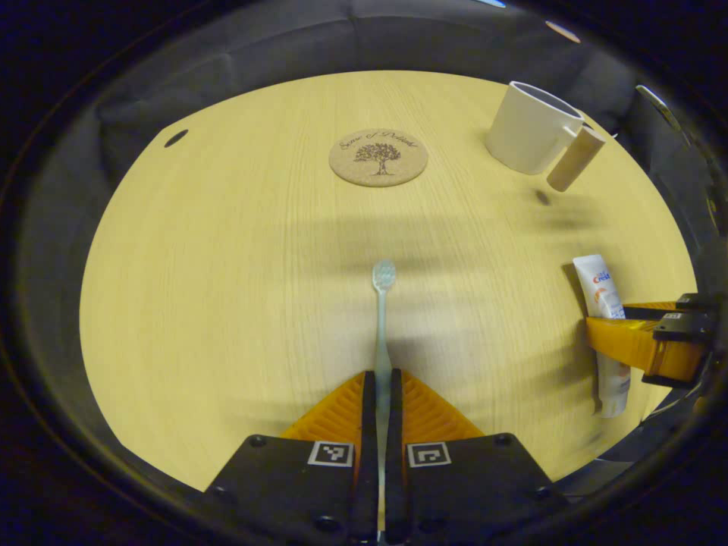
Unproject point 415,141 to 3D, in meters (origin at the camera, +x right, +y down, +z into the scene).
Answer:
(0.051, -0.157, 0.216)

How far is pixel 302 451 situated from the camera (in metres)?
0.062

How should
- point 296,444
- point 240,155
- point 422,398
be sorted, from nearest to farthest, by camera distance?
point 296,444
point 422,398
point 240,155

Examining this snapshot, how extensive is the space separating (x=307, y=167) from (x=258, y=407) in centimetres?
23.1

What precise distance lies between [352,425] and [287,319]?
0.092 meters

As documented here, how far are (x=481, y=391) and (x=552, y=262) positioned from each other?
137 mm

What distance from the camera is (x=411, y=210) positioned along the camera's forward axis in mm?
184

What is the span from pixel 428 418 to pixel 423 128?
30.5 centimetres

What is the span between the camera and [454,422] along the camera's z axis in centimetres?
8.4

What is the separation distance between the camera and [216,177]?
0.214m

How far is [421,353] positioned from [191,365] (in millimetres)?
178

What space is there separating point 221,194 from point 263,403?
21.3 cm

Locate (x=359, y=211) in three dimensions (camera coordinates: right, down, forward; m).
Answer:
(-0.004, -0.055, 0.185)

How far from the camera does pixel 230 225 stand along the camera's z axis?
187 millimetres

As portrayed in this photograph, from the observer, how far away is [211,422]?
0.417ft

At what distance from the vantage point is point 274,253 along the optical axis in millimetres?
174

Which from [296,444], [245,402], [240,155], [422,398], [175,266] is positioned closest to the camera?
[296,444]

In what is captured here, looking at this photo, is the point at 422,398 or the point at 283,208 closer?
the point at 422,398

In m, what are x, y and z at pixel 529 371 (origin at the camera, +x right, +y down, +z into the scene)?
(0.120, 0.082, 0.133)

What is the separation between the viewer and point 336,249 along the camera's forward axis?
17.3 cm

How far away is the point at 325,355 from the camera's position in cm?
14.7

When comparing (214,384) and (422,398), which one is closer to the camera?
(422,398)

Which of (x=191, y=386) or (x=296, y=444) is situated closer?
(x=296, y=444)
